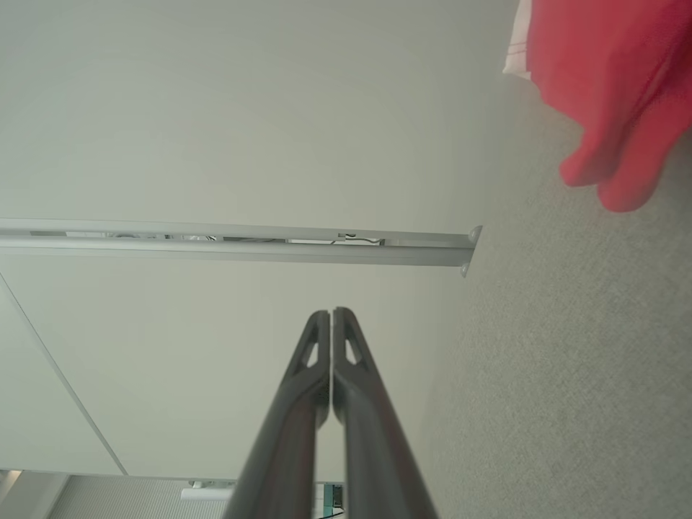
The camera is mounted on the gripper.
Q1. Tell me how far into the scene the point at (x=690, y=55) sits, measured from the camera. Use millimetres. Digits only.
A1. 101

Q2. Tell me how far into the scene the point at (x=194, y=442) sits, measured from the camera. Use millimetres. Digits only.
A2. 1066

Q3. Tell me how far into the scene the point at (x=56, y=332) sits, measured from the camera. Use millimetres. Digits only.
A3. 834

Q4. Tell me how far into the scene the point at (x=138, y=300) sits, measured from the camera. Use millimetres. Digits only.
A4. 782

Q5. Tell me how far into the scene the point at (x=517, y=386) sits, measured from the camera. Use millimetres. Digits only.
A5. 256

Q6. Tell me how far into the scene the point at (x=99, y=213) sits, measured from the camera. Use millimetres. Digits only.
A6. 686

